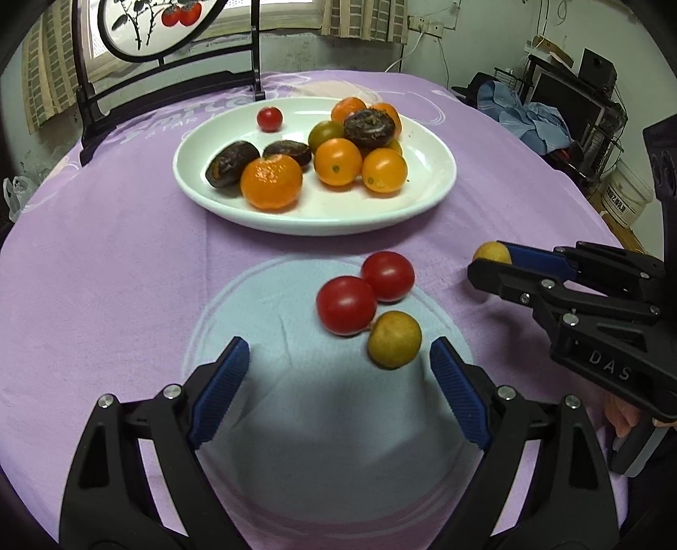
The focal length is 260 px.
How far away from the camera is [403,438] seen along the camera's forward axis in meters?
0.102

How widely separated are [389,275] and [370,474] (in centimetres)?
10.2

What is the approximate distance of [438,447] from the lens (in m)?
0.098

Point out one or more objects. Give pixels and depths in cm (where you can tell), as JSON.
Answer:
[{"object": "cherry tomato", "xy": [270, 119], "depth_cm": 25.0}, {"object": "purple cloth", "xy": [106, 254]}, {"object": "olive-yellow fruit", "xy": [394, 340], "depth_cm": 11.4}, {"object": "white plate", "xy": [432, 178]}]

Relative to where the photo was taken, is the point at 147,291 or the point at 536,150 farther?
the point at 536,150

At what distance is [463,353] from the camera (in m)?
0.131

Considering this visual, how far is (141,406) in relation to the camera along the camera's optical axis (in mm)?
61

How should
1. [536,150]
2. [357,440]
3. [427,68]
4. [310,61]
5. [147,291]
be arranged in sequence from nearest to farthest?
[357,440] → [147,291] → [536,150] → [310,61] → [427,68]

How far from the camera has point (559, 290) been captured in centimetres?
8.0

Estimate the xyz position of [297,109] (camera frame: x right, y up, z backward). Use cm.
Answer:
(-5.1, 19.9, -28.0)

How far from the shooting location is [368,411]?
11.0 cm

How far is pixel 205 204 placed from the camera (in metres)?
0.136

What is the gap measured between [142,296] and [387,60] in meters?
1.237

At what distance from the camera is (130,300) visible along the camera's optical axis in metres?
0.130

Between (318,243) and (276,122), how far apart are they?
7.08 inches

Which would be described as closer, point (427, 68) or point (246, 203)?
point (246, 203)

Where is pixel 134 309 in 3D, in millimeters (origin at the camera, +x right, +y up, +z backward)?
(-129, -26, -127)

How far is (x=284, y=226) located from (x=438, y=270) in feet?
0.337
